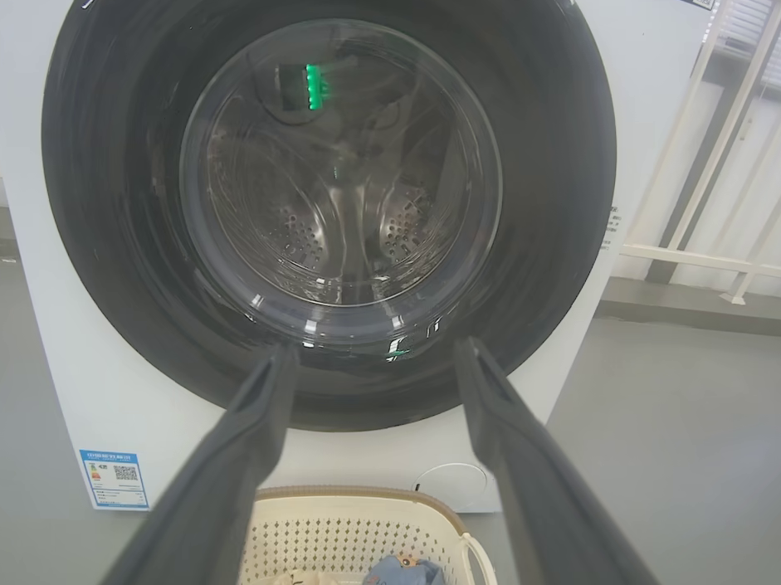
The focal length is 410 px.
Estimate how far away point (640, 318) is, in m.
1.435
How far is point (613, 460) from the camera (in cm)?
79.5
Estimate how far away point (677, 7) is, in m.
0.327
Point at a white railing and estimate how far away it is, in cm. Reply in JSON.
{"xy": [773, 258], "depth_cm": 151.4}
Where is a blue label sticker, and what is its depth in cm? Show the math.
Pixel: (112, 475)
Edge pixels: (86, 479), (142, 479)
Size in the image = 142 - 86 = 56 px
True size: about 7.0 cm
Depth = focal length * true size / size in the image = 410 * 7.0 / 56 = 51.2 cm
